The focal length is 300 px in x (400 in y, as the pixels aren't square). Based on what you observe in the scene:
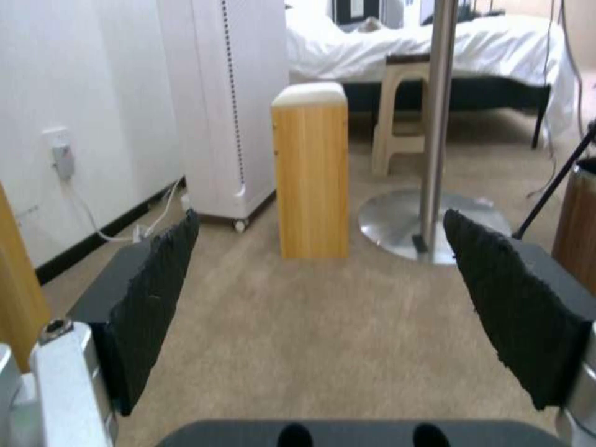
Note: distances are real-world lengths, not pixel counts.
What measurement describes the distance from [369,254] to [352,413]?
511mm

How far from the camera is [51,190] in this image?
1088mm

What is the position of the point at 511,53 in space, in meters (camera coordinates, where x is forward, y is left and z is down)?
(1.727, -1.229, -0.730)

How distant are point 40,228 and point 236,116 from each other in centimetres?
76.0

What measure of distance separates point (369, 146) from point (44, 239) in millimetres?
1808

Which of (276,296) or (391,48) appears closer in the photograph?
(276,296)

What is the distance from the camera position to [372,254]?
1.05 metres

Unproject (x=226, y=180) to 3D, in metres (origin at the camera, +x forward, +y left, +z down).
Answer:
(1.197, 0.286, -0.122)

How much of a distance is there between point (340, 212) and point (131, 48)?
3.719 ft

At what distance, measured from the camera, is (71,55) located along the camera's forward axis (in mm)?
1128

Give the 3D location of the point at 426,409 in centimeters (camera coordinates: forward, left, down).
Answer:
(59.4, -25.3, 28.1)

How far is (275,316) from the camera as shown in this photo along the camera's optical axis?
0.84 metres

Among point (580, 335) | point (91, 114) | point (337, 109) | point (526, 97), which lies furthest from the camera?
point (526, 97)

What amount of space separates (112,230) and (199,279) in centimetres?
58.9

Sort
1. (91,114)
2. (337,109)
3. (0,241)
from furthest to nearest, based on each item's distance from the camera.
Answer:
(91,114) → (337,109) → (0,241)

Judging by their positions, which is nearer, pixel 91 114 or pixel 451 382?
pixel 451 382

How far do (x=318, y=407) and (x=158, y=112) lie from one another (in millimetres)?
1396

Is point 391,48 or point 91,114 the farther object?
point 391,48

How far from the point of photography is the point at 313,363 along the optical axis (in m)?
0.71

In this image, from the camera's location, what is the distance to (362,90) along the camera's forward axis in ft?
6.92

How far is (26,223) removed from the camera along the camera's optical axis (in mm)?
1024

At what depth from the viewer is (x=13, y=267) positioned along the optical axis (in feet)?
1.40

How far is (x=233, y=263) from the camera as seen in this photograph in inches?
42.36
